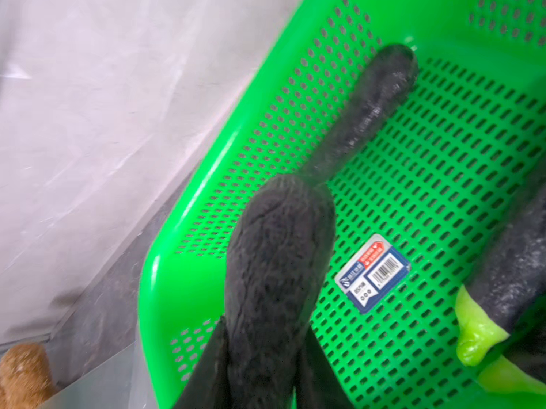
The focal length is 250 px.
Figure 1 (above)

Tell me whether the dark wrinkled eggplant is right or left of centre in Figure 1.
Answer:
Right
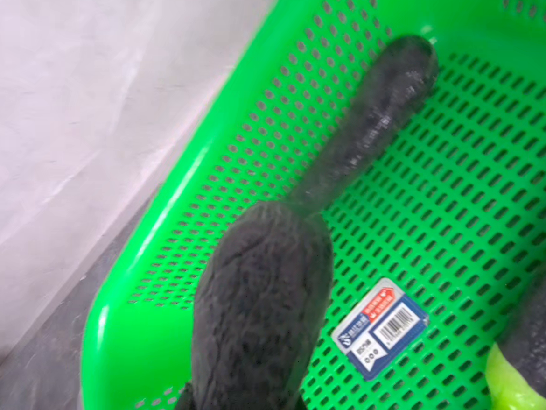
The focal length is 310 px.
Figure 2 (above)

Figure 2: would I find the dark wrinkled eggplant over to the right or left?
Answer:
Right
